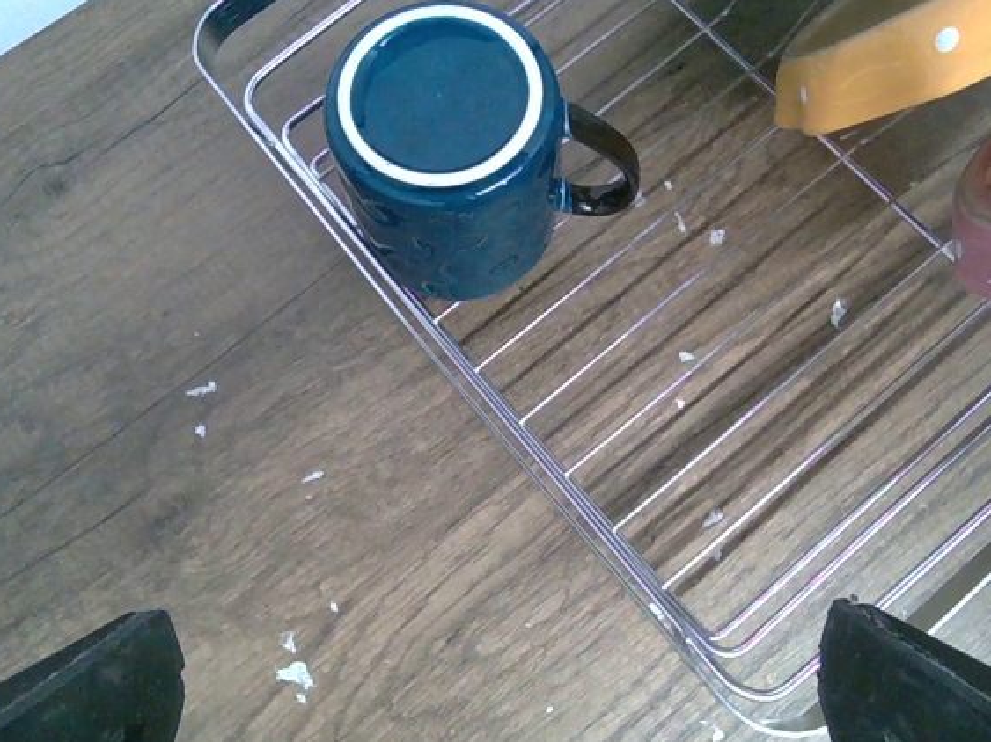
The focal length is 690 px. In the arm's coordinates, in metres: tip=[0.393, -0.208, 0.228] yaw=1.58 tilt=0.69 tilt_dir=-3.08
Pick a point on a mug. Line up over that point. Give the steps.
Mug: at (444, 138)
Going straight down, the gripper lands at: (523, 601)
Offset right in the image ≈ -0.022 m
Offset up in the image ≈ 0.152 m
Image right, in the arm's axes = (cos(yaw), sin(yaw)) = (cos(1.58), sin(1.58)) = (-0.009, 1.000)
Image up, in the arm's axes = (-sin(yaw), cos(yaw)) = (-1.000, -0.009)
Move = offset right × image right + offset up × image up = -0.022 × (-0.009, 1.000) + 0.152 × (-1.000, -0.009) = (-0.152, -0.023) m
New position = tip + move = (0.393, -0.208) + (-0.152, -0.023) = (0.241, -0.231) m
Length of the move = √((-0.152)² + (-0.023)²) = 0.154 m
Lined up to begin with (within 0.02 m)? 0.154 ≥ 0.02, so no
